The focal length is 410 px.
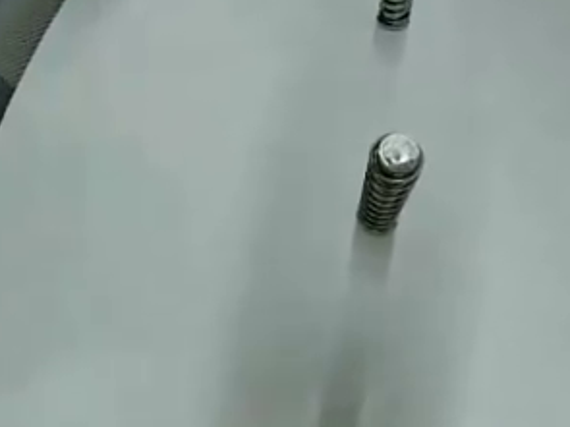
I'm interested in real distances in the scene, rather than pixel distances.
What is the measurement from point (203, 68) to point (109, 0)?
108 mm

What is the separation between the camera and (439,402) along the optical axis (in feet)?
0.45

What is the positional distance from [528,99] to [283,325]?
159 millimetres

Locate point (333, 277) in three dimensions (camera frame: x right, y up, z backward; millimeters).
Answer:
(19, -25, -156)

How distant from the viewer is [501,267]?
0.489 ft

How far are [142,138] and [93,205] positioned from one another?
3.9cm

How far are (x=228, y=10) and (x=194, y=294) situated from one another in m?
0.15

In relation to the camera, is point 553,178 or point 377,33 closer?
point 553,178

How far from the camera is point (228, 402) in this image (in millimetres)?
145

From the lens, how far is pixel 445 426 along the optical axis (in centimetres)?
13.3

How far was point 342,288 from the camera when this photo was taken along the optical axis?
0.15 m

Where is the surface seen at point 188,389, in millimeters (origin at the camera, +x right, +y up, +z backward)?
(-40, -68, -149)

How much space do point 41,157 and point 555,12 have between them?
308 millimetres

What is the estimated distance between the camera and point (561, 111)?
0.553ft

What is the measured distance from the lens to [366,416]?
138 millimetres

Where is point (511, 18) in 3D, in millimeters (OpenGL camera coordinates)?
(124, 117, -190)

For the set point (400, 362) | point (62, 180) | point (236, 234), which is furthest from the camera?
point (62, 180)

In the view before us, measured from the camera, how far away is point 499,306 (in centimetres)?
14.4

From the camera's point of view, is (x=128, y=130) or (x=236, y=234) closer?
(x=236, y=234)

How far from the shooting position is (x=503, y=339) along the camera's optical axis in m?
0.14

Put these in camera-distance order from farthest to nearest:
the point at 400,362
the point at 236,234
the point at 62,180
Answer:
the point at 62,180 → the point at 236,234 → the point at 400,362

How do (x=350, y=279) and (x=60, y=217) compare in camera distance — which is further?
(x=60, y=217)

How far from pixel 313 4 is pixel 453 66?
80mm
